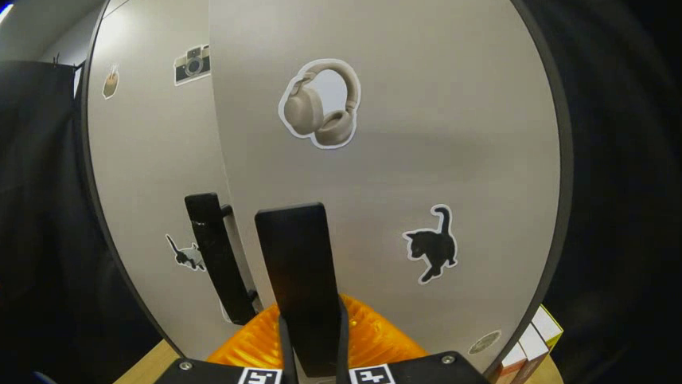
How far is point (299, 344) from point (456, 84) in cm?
18.7

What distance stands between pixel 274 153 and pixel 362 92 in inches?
2.48

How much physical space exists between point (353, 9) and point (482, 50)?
8.8 cm

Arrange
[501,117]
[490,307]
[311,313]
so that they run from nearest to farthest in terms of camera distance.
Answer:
1. [311,313]
2. [501,117]
3. [490,307]

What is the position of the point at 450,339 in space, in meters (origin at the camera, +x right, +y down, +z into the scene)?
(0.108, 0.158, 0.188)

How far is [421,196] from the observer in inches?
5.81

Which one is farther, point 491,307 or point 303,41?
point 491,307

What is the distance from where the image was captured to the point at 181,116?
0.179 meters

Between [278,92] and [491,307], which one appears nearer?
[278,92]

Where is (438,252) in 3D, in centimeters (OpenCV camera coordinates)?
(6.7, 4.6, 15.9)

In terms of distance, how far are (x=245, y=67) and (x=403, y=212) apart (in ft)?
0.443

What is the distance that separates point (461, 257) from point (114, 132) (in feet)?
1.137

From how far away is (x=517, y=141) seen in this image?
0.140m

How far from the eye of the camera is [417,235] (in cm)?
15.5

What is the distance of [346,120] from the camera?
0.136 metres

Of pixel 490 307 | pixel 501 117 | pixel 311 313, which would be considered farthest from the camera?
pixel 490 307

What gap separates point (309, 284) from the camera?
0.354 ft

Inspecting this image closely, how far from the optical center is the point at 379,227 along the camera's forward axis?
0.152 metres

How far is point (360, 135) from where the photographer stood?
5.43 inches

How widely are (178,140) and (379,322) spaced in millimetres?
215

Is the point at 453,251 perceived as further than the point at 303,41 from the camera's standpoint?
Yes

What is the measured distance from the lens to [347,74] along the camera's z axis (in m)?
0.129

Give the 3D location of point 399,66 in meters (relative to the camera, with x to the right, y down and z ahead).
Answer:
(0.035, -0.081, 0.128)
